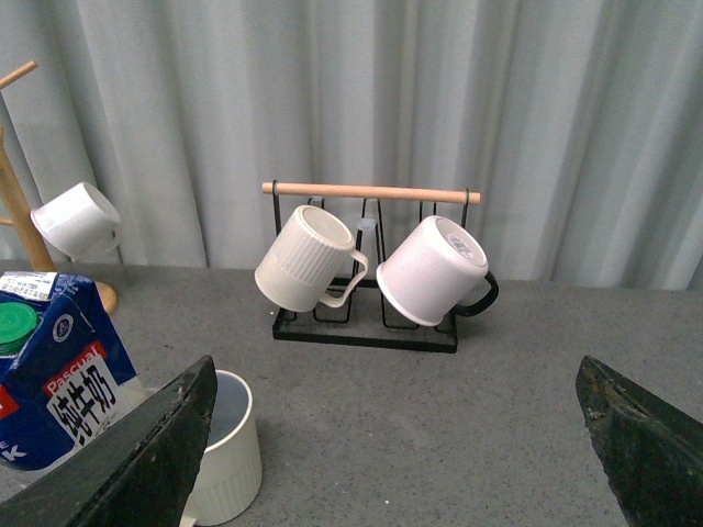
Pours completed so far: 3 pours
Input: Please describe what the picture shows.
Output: The picture shows a milk carton tilted over a white cup between two dark gripper fingers, with further mugs hanging on a wooden stand and resting on a black wire rack in front of a grey curtain.
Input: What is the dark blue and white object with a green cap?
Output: It is a carton of whole milk.
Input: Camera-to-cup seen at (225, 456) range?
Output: 30.5 centimetres
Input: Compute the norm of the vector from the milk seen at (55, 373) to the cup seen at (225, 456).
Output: 13.2 centimetres
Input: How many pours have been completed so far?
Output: Three pours have been completed so far.
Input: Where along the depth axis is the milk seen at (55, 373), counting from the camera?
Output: 21.8 centimetres
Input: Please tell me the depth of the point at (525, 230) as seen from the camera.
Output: 64.6 centimetres
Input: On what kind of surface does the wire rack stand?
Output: The rack stands on a flat, dark grey surface.
